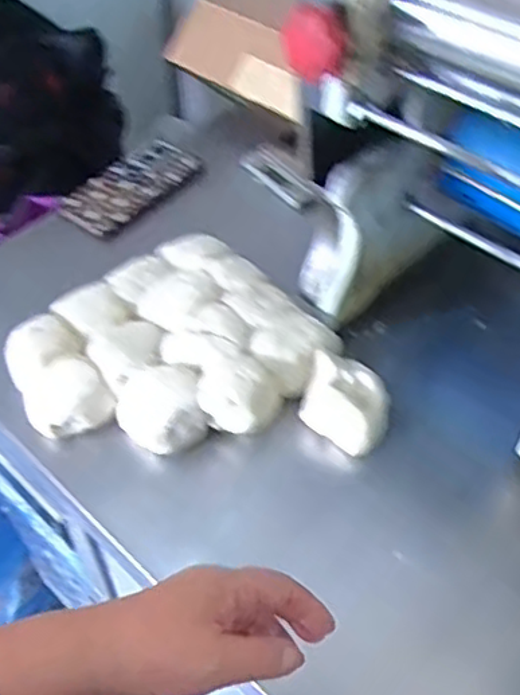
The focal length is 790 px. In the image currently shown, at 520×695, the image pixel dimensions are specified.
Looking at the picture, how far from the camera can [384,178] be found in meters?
0.66

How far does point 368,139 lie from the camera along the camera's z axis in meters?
0.63

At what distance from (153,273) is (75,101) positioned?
0.56 metres

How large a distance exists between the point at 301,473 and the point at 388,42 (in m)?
0.36

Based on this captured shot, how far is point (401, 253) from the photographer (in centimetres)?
74.9

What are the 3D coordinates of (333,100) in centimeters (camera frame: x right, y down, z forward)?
(5.1, -17.1, 56.4)

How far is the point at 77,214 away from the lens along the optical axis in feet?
2.90

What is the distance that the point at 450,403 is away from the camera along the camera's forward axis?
720 mm

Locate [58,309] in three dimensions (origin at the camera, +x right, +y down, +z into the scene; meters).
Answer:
(-0.187, -0.034, 0.725)

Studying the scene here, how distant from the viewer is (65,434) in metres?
0.68

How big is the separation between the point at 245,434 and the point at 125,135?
744 mm

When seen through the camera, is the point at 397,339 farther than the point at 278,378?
Yes

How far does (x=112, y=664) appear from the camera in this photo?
1.167ft

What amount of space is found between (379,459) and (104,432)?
0.25 meters

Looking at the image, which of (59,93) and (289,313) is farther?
(59,93)

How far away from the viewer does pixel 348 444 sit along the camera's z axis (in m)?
0.66

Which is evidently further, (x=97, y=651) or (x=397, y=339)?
(x=397, y=339)

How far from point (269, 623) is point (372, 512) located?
0.912ft

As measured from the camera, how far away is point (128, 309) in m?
0.72

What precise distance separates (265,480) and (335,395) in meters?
0.10

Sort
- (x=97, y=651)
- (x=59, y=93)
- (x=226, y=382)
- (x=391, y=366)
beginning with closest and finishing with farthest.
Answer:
(x=97, y=651) < (x=226, y=382) < (x=391, y=366) < (x=59, y=93)

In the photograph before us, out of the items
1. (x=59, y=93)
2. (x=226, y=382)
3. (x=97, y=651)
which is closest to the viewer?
(x=97, y=651)

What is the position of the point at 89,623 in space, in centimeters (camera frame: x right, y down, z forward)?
(-8.3, 13.4, 37.0)
